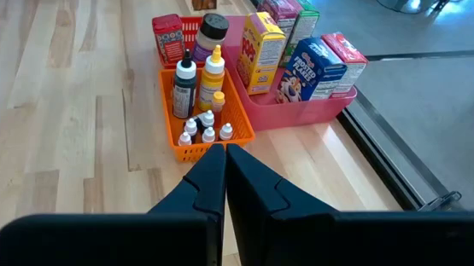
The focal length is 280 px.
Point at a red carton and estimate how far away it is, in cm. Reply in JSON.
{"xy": [348, 54], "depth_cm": 40.2}
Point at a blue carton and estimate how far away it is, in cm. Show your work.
Pixel: (314, 71)
Edges: (300, 100), (327, 45)
Size in pixels = sqrt((327 - 300)**2 + (100 - 45)**2) = 61 px
Real size ~ 8.9 cm
Depth = focal length * real size / size in pixels = 280 * 8.9 / 61 = 40.9 cm
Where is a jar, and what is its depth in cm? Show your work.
Pixel: (212, 31)
Edges: (200, 61), (218, 15)
Size in pixels = sqrt((218 - 200)**2 + (61 - 15)**2) = 49 px
Real size ~ 7.9 cm
Depth = focal length * real size / size in pixels = 280 * 7.9 / 49 = 45.1 cm
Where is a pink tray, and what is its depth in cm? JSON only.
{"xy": [271, 115], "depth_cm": 42.2}
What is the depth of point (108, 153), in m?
0.393
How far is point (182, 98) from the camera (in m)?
0.410
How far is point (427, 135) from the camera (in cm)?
170.0
